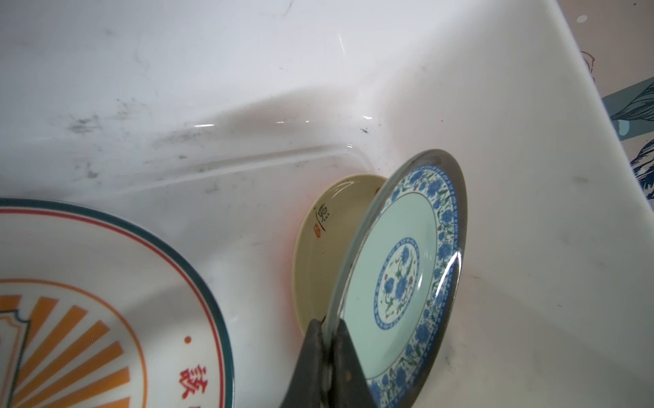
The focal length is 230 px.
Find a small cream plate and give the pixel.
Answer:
(325,247)

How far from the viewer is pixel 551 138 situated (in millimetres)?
147

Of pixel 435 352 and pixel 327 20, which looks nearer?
pixel 327 20

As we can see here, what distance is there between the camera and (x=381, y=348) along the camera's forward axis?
13.7cm

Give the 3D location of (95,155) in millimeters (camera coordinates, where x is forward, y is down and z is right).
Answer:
(133, -23, -133)

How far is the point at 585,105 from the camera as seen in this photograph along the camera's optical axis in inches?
5.28

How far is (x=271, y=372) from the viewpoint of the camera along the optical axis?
5.90 inches

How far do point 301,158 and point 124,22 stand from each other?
0.12 m

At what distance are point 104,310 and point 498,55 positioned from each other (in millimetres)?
271

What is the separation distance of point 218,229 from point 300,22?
0.13m

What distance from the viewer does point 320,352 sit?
0.07 meters

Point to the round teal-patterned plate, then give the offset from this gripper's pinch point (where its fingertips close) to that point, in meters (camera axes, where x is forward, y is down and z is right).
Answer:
(399,275), offset (0.044, -0.008, 0.045)

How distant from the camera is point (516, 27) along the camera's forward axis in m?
0.15

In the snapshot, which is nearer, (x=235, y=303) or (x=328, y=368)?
(x=328, y=368)

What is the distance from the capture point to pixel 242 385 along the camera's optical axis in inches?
5.57

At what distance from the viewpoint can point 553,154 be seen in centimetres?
14.8

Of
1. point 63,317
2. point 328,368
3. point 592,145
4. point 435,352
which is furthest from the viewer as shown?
point 435,352

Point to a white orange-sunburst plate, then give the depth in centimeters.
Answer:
[89, 300], 11.0 centimeters

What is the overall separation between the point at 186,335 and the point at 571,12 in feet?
2.06

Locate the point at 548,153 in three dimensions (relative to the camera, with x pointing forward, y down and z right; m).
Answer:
(0.150, -0.027, 0.145)
